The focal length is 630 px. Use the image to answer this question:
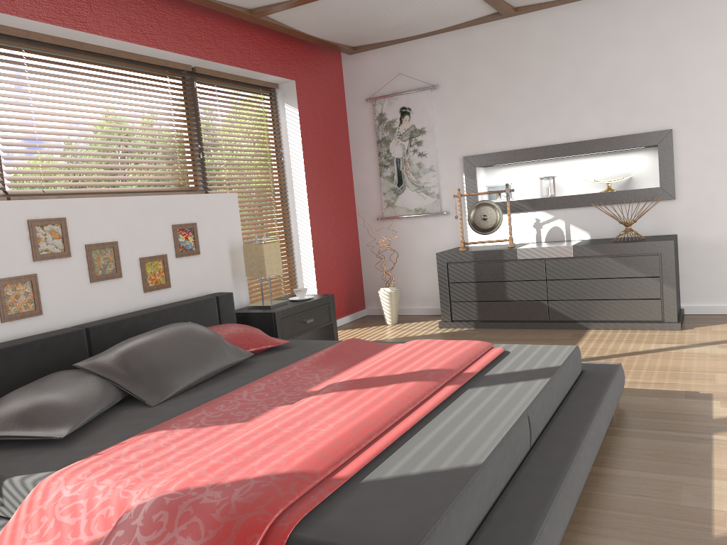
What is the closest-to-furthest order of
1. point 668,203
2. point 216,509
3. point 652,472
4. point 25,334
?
1. point 216,509
2. point 652,472
3. point 25,334
4. point 668,203

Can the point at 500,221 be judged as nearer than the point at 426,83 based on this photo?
Yes

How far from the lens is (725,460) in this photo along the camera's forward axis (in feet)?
7.30

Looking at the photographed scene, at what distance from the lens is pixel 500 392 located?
2240 millimetres

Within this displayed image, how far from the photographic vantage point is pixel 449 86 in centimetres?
535

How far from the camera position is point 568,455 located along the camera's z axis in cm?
195

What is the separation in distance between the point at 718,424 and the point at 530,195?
3.10 m

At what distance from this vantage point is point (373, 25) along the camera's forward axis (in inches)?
180

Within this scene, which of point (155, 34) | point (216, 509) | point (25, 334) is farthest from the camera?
point (155, 34)

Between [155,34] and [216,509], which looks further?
[155,34]

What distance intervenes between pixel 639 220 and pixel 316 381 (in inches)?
130

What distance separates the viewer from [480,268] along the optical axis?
484cm

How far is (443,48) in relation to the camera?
5.33 m

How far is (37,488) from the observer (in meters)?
1.77

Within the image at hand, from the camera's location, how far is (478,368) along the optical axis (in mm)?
2512

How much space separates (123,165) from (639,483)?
3245 millimetres

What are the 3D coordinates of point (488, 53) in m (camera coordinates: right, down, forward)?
(1.03, -1.79, 5.15)

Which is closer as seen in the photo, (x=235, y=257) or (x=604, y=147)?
(x=235, y=257)

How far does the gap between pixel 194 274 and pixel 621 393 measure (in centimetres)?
253

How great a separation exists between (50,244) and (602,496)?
2677mm

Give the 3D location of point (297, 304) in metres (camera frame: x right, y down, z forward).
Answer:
(-0.44, 0.21, 4.15)

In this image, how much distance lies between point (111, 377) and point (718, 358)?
3.13m

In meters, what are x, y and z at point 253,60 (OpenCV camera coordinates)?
(-0.82, -1.58, 4.68)
